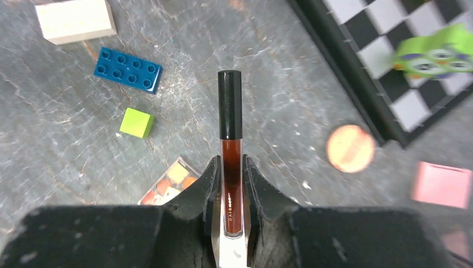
est. length of the blue brick = 2.6 in
width across the blue brick = 1.2 in
the blue brick observed depth = 10.0 in
